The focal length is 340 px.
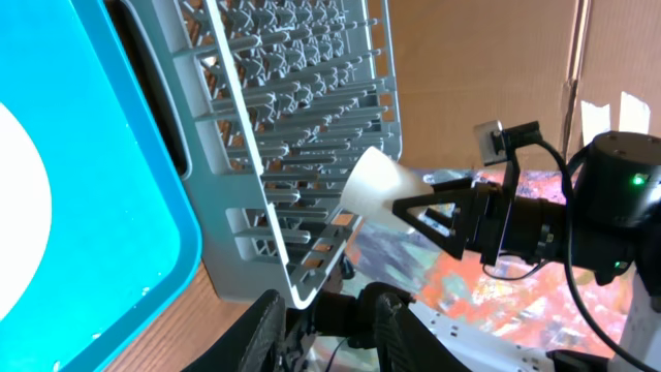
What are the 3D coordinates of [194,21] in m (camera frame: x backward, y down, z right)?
(-0.254, -0.127, -0.105)

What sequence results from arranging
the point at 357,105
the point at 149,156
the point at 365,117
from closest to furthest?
the point at 149,156 → the point at 365,117 → the point at 357,105

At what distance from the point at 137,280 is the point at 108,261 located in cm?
3.3

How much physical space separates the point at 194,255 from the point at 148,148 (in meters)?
0.113

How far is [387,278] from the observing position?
119.3 cm

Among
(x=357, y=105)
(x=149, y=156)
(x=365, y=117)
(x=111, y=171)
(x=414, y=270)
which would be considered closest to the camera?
(x=111, y=171)

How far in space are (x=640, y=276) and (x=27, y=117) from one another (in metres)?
0.493

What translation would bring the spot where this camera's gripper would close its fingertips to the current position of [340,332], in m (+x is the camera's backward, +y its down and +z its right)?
(-0.395, 0.178, 0.014)

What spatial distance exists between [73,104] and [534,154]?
2.861 feet

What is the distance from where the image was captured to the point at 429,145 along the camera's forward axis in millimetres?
900

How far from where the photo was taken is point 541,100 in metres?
0.760

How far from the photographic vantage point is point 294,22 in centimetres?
48.8

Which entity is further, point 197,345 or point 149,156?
point 197,345

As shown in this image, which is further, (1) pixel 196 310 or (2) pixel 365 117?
(2) pixel 365 117

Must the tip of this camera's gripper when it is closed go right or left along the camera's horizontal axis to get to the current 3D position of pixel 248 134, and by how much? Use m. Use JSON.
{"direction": "left", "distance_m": 0.067}

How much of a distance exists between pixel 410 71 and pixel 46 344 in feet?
2.703

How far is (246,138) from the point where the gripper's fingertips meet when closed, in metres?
0.203

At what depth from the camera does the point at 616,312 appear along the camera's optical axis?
36.40 inches

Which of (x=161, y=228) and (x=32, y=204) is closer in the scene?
(x=32, y=204)

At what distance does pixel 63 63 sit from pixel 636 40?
927 millimetres

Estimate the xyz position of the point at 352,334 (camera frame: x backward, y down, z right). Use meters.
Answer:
(-0.477, 0.210, 0.030)

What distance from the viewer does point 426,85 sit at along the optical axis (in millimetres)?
835

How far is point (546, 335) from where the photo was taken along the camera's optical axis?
103.0 cm

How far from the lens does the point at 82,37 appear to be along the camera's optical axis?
0.249 metres

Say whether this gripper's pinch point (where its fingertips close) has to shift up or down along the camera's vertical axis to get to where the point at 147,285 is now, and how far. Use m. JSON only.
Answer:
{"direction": "down", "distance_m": 0.055}

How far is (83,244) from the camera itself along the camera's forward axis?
25.3cm

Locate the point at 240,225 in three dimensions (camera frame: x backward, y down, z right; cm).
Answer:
(-32.7, 3.7, -8.9)
